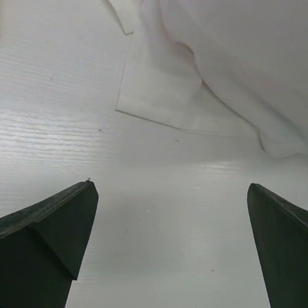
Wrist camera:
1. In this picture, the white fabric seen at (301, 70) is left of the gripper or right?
Right.
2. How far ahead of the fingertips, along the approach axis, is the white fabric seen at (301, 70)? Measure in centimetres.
9.0 centimetres.
